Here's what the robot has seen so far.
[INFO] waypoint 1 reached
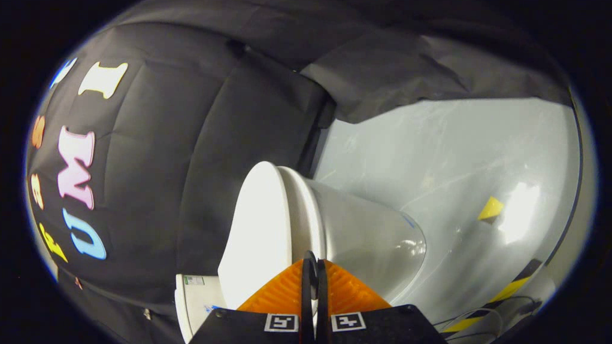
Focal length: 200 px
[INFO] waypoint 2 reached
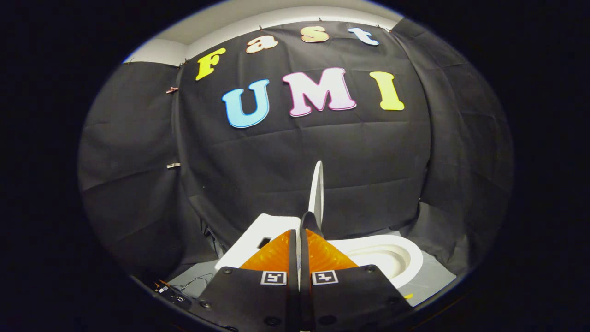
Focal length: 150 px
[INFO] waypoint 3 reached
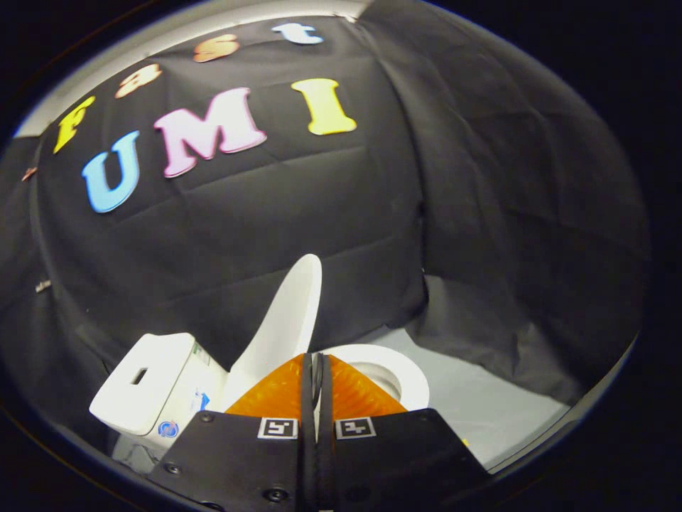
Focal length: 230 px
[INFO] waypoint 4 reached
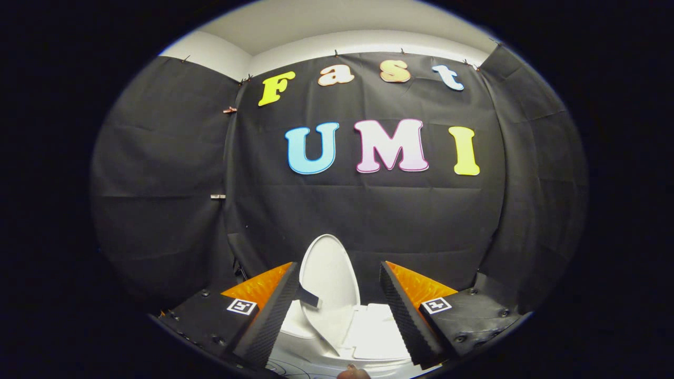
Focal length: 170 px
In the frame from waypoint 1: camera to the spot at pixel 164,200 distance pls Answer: 592 millimetres
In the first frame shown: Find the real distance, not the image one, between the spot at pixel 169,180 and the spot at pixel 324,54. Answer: 755 millimetres
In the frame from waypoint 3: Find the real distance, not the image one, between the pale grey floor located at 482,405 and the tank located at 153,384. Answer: 894 millimetres
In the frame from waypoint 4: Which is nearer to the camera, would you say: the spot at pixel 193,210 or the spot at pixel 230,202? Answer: the spot at pixel 193,210
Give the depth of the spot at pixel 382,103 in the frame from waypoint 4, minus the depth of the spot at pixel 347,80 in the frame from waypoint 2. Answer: 146 millimetres
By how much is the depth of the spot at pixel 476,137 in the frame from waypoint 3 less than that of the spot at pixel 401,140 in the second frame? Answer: 129 millimetres
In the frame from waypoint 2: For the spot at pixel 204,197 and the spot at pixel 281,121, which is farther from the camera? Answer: the spot at pixel 204,197
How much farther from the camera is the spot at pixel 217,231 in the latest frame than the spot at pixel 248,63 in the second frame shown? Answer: 251 millimetres
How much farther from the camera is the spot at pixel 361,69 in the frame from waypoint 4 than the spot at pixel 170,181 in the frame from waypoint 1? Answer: 246 millimetres
